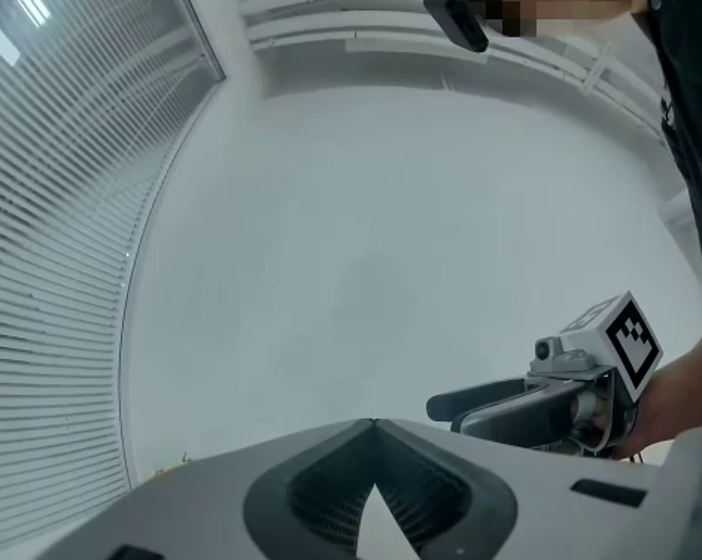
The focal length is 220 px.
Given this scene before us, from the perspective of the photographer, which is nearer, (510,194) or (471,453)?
(471,453)

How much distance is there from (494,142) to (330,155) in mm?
905

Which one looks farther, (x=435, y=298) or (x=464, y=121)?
(x=464, y=121)

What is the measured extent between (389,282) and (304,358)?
0.420 meters

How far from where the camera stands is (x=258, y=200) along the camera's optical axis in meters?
0.974

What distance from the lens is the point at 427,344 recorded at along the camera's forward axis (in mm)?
760

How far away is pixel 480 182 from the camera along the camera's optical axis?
0.949m

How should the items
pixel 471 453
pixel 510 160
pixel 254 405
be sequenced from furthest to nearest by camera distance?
pixel 510 160 > pixel 254 405 > pixel 471 453

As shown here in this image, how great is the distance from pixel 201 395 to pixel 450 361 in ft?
3.191

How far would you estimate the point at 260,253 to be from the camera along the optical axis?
0.898 metres

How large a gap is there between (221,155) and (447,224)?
1.123 m

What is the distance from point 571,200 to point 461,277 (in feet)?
3.062

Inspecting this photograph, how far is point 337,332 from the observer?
2.608ft

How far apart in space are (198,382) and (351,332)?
0.637 metres

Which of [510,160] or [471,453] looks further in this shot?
[510,160]

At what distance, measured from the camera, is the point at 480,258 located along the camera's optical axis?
83.9 cm

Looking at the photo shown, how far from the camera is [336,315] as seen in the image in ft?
2.669

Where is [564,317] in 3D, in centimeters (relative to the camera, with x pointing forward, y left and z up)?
(73.6, -94.9, -14.4)

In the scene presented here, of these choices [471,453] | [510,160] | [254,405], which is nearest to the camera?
[471,453]

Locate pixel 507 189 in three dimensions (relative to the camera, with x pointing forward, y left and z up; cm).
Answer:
(93.5, -75.6, 47.3)

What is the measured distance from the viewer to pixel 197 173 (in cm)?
87.5

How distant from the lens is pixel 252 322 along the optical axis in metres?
0.823

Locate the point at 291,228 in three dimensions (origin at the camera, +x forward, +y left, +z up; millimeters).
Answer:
(925, 246, 213)
